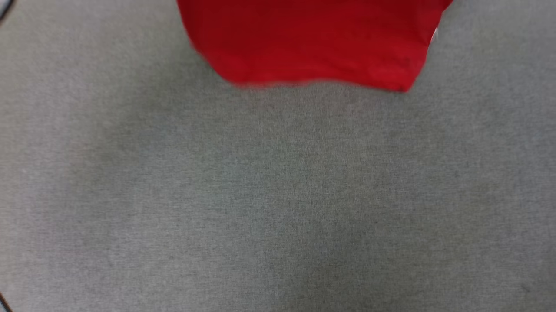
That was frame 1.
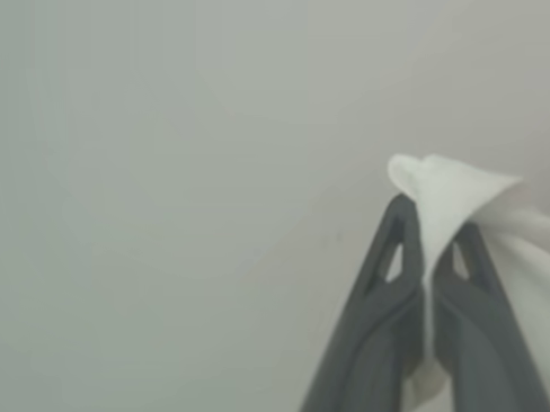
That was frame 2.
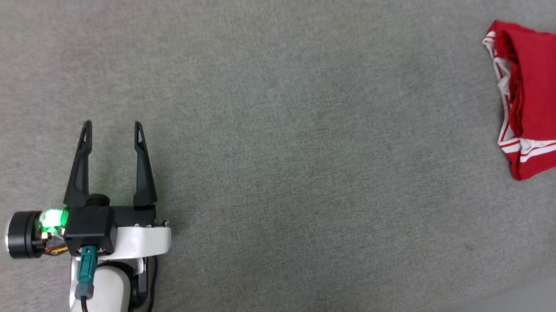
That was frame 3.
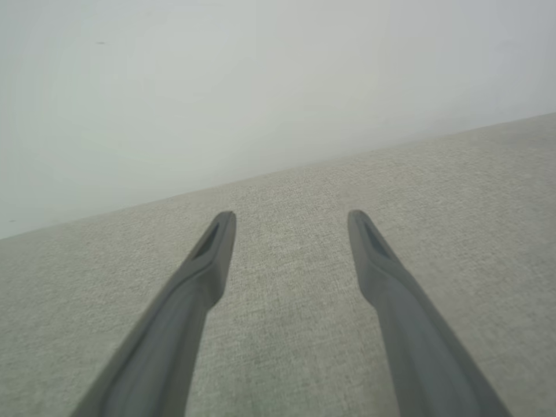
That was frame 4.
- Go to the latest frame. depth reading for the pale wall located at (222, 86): 17.3 in
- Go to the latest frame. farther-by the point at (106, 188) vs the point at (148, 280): 12.1 in
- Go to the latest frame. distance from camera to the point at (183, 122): 18.1 in
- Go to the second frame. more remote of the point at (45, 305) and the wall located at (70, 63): the point at (45, 305)
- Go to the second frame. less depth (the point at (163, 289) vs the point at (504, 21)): the point at (504, 21)
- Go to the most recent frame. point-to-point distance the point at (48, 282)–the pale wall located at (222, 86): 13.3 in
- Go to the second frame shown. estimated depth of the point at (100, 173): 15.5 in
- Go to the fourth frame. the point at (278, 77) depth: 17.3 in
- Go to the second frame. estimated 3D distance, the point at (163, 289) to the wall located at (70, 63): 6.4 in
